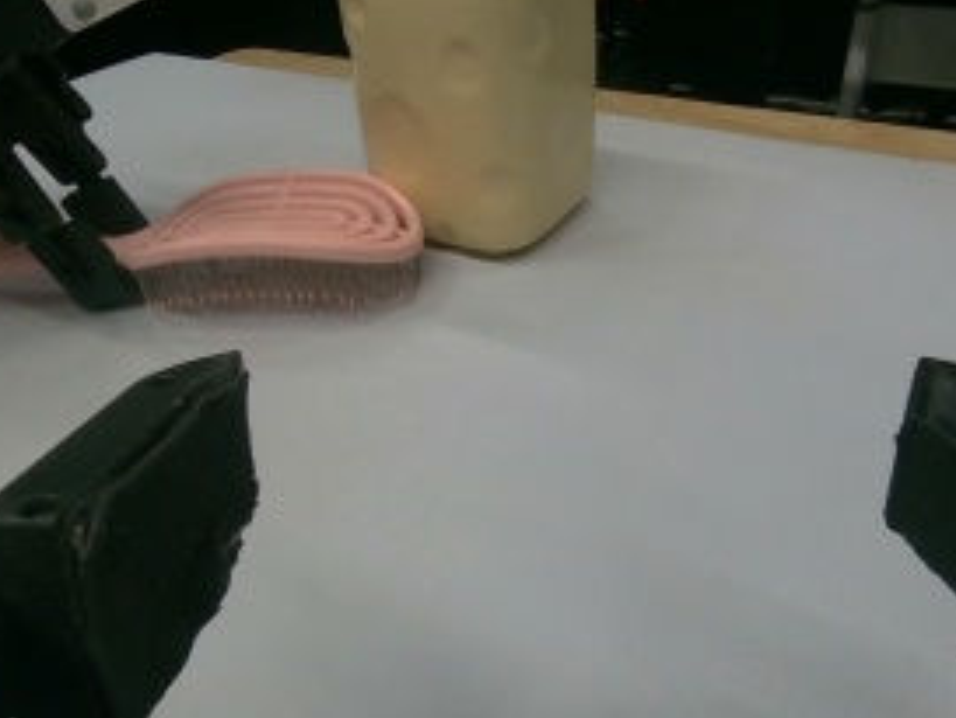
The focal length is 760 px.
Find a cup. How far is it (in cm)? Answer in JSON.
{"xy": [463, 12], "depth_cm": 26.2}
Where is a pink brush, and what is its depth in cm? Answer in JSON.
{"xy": [285, 239], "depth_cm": 28.1}
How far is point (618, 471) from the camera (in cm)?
22.1
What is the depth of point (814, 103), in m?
1.672
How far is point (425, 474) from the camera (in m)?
0.226
